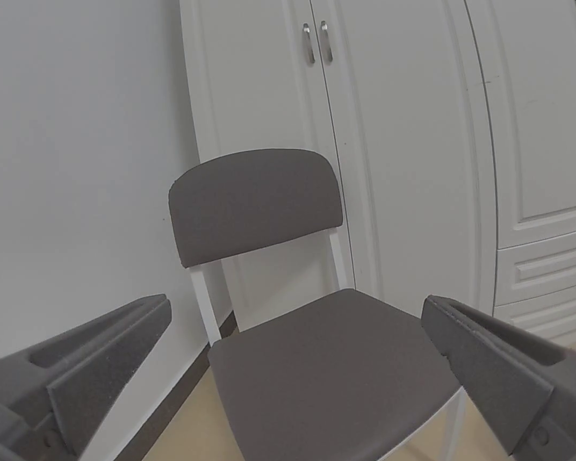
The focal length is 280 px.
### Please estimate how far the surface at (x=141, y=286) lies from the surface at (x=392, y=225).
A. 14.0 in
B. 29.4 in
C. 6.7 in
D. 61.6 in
B.

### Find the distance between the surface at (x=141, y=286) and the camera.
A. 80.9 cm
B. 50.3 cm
A.

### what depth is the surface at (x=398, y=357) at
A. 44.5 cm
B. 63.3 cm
A.

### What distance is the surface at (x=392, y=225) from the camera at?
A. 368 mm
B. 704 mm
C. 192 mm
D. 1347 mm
B.

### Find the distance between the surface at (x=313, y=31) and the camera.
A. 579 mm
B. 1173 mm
A.

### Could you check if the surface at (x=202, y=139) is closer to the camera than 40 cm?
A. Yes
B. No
B.

